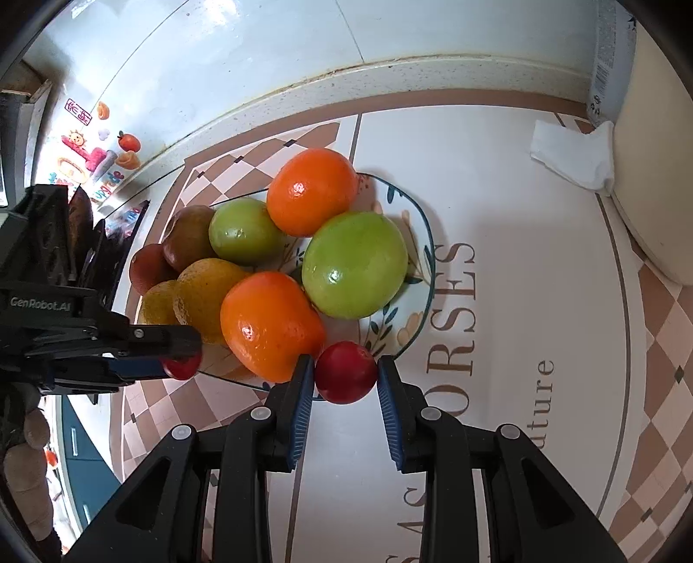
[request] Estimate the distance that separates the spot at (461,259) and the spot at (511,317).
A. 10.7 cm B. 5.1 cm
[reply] B
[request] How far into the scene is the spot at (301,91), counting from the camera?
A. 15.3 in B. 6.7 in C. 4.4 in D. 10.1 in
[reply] D
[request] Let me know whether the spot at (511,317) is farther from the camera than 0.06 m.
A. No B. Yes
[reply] B
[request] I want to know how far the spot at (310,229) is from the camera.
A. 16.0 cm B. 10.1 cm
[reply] A
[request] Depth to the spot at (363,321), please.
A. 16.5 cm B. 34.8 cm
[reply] A
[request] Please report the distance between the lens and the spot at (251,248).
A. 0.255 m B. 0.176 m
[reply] B
